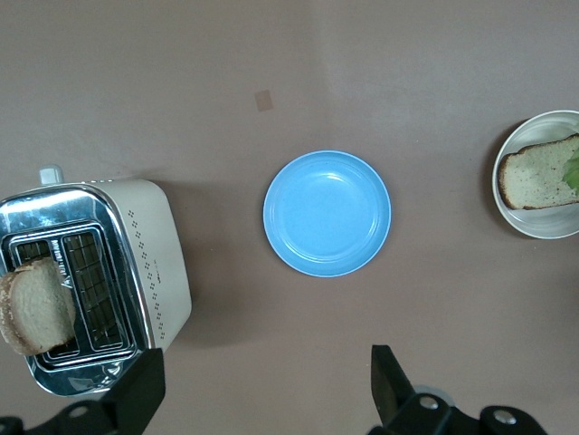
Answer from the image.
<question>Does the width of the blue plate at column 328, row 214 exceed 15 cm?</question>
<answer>yep</answer>
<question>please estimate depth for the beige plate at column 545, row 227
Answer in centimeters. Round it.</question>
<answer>56</answer>
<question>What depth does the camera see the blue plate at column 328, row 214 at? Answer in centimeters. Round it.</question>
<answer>56</answer>
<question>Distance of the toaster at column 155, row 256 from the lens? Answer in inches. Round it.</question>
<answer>18</answer>
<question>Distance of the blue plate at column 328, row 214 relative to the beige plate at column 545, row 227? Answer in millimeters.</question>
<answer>350</answer>
